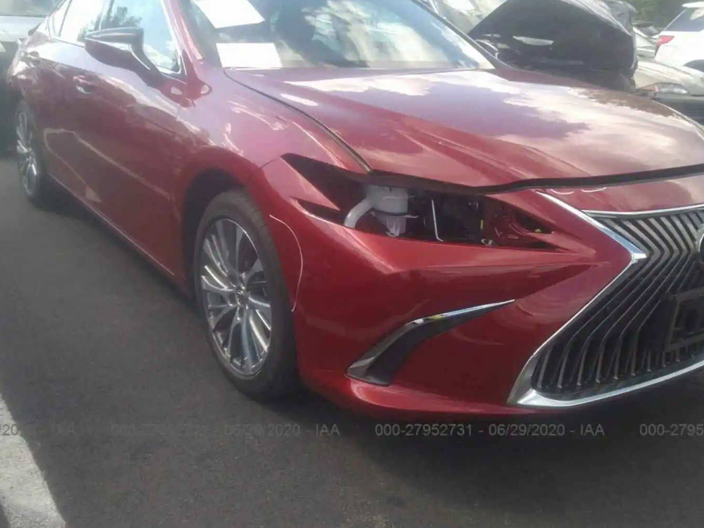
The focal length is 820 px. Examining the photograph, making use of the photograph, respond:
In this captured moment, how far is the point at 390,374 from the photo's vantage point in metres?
2.36

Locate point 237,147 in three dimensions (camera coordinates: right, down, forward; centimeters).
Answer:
(-39, -40, 278)

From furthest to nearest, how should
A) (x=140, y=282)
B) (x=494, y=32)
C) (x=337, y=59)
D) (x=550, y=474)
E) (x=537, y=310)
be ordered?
(x=494, y=32), (x=140, y=282), (x=337, y=59), (x=550, y=474), (x=537, y=310)

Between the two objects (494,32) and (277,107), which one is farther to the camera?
(494,32)

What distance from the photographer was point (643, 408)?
2969 mm

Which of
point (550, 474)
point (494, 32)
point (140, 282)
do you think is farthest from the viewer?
point (494, 32)

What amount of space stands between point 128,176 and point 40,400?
3.66 feet

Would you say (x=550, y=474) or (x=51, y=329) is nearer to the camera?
(x=550, y=474)

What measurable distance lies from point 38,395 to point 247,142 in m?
1.25

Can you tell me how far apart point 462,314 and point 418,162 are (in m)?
0.47

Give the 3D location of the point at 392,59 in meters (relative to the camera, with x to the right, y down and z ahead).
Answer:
(0.18, -0.92, 3.63)

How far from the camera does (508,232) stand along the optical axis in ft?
7.45

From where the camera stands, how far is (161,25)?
11.7 ft

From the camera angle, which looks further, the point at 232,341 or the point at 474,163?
the point at 232,341

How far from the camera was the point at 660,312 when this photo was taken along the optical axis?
2306mm

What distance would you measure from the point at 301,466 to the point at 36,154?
3.48 m

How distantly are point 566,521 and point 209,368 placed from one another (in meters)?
1.54

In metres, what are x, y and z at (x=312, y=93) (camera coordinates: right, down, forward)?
(-0.14, -0.60, 2.86)

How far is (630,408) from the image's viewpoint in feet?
9.71

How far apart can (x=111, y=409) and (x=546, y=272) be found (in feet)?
5.48

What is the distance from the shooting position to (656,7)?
3137cm

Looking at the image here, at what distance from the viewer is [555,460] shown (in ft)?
8.79

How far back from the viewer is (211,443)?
2.75 metres
